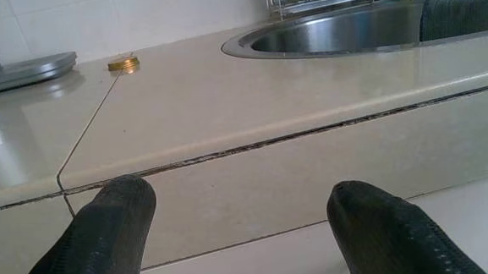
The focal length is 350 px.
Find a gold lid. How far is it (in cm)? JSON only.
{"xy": [129, 63], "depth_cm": 54.5}
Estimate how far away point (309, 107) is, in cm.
23.2
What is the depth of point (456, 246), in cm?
6.5
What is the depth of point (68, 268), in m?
0.06
